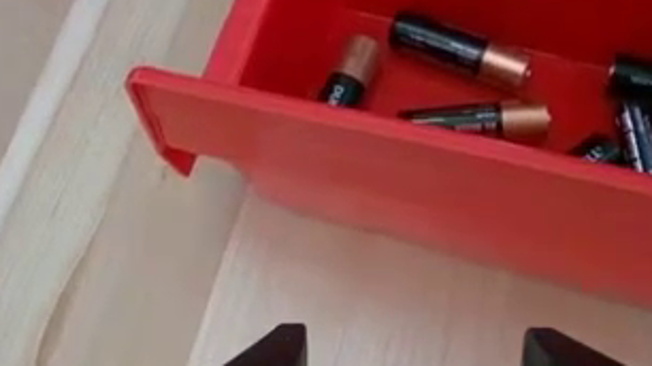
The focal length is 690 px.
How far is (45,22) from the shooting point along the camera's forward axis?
0.910 feet

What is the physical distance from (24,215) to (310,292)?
4.26 inches

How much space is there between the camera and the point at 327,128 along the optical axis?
0.136 meters

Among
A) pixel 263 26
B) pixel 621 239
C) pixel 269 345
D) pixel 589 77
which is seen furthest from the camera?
pixel 589 77

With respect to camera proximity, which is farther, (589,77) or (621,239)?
(589,77)

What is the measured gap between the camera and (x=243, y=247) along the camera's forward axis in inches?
9.20

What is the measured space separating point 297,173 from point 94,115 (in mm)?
123

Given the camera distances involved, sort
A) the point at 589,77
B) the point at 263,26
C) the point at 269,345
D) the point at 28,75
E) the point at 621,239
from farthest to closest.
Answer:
1. the point at 28,75
2. the point at 589,77
3. the point at 263,26
4. the point at 621,239
5. the point at 269,345

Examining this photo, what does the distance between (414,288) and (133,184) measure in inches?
4.18

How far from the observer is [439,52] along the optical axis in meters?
0.237

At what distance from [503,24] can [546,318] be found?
0.098 meters

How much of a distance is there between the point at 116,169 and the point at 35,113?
0.042m

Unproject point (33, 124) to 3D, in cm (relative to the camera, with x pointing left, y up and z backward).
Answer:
(11.0, 2.2, -26.1)

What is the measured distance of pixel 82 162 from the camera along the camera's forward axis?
0.253m

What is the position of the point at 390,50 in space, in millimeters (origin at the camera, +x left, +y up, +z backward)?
(-23, 47, -250)

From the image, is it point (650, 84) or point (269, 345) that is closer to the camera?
point (269, 345)

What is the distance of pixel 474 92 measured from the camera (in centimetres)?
24.1

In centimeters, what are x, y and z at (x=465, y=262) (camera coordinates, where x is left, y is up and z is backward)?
(-4.5, -2.6, -22.1)

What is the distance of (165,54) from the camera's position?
0.265m

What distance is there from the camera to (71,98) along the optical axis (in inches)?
10.36

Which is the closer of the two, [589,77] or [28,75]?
[589,77]

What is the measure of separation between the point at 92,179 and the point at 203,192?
1.65 inches

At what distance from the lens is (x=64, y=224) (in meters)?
0.244
